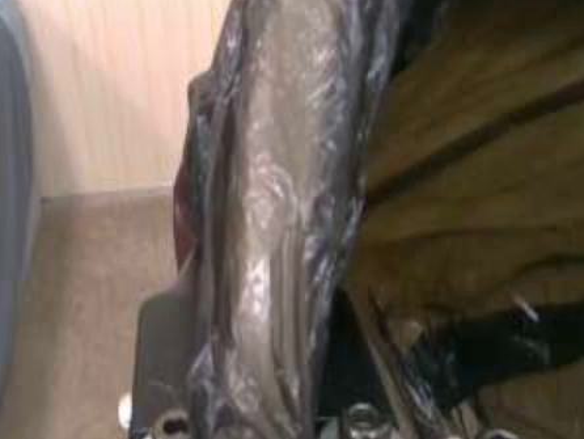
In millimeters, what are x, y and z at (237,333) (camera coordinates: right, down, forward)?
(-9, 14, 103)

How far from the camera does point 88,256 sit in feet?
2.918

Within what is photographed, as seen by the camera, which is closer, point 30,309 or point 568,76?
point 568,76

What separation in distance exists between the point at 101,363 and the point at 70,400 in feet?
0.178

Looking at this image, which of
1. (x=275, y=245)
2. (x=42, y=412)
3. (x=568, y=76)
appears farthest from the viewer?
(x=42, y=412)

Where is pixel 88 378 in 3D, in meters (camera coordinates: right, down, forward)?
(-0.247, 0.145, 0.746)

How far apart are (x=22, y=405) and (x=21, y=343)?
0.084m

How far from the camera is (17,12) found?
0.804m

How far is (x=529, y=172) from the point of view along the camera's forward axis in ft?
0.699

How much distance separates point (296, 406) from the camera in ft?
0.327

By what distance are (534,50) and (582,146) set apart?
0.110 ft

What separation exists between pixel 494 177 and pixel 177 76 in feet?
2.414

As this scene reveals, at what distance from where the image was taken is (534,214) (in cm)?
22.0

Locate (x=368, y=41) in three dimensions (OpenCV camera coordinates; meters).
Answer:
(0.012, -0.022, 0.112)

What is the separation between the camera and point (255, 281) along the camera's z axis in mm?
103

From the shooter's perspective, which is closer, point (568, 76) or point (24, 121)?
point (568, 76)

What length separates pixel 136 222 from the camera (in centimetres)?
93.9

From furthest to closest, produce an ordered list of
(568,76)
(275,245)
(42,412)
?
1. (42,412)
2. (568,76)
3. (275,245)

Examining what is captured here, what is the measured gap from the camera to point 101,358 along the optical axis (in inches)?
30.11

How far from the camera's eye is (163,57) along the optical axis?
88.2 centimetres

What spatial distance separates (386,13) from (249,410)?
0.056 meters

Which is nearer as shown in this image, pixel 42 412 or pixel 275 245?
pixel 275 245

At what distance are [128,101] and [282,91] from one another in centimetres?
84.1
